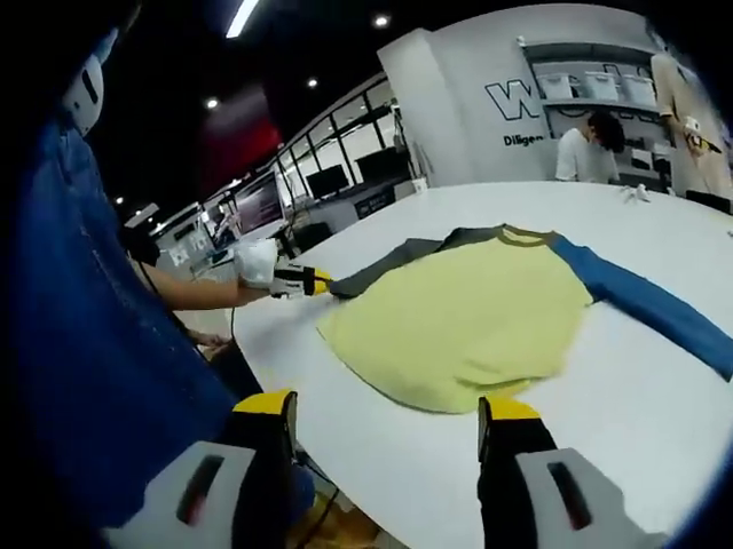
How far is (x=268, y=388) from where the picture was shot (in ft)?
1.022

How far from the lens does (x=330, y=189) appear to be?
3.018m

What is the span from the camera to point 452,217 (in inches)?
27.87

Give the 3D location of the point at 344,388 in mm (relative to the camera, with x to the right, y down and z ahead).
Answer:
(-44, 129, 278)

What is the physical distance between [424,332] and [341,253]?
48.5cm

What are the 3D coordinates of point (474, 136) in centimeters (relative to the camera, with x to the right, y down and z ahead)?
(109.2, -170.1, 223.5)

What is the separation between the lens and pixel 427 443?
0.185m

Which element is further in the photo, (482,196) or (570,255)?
(482,196)

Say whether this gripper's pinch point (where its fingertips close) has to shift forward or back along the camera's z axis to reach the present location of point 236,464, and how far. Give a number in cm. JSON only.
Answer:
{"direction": "back", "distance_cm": 8.1}

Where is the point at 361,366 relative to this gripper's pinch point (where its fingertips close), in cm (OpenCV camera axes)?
(-3.5, 5.2, 17.3)

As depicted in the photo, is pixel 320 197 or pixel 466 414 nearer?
pixel 466 414

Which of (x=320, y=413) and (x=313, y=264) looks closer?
(x=320, y=413)

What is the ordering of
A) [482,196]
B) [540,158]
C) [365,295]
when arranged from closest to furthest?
[365,295], [482,196], [540,158]

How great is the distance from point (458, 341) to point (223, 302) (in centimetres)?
41.8

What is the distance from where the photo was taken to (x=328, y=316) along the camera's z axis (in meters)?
0.438

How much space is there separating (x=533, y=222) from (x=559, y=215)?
3.92 inches

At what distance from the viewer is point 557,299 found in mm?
268

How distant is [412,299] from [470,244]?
210 millimetres

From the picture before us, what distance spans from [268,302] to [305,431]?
0.440 metres

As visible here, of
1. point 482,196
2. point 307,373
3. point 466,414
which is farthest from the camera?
point 482,196

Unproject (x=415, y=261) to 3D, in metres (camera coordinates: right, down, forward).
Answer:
(0.075, -0.049, 0.505)

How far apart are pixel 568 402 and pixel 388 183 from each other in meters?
2.778

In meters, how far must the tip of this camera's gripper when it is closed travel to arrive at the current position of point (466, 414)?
0.123

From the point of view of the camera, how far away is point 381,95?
9.889ft

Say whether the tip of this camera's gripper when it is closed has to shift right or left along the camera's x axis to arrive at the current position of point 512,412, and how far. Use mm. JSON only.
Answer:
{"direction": "right", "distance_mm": 45}

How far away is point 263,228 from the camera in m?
0.961

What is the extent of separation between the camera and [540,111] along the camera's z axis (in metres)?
1.588
